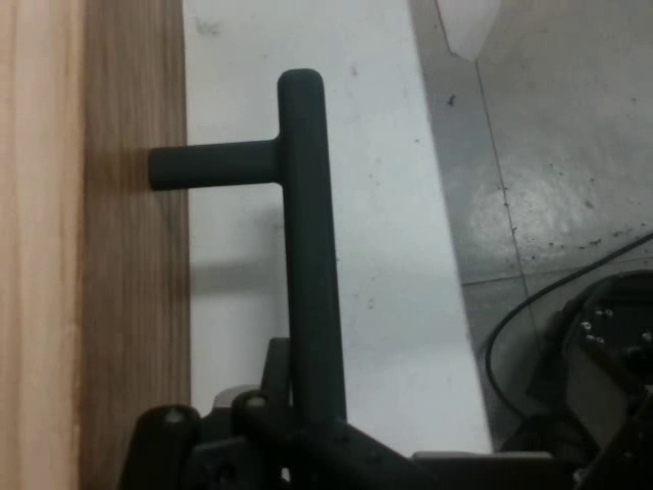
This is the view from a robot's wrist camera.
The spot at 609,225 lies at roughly 84.3 cm from the camera.
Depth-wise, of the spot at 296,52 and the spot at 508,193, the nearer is the spot at 296,52.
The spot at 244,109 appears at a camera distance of 27.6 cm.
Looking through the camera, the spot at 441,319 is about 25.1 cm away.
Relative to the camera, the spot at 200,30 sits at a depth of 28.5 cm.
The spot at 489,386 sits 79.4 cm from the camera.
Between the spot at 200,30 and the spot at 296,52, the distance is 4.6 cm.
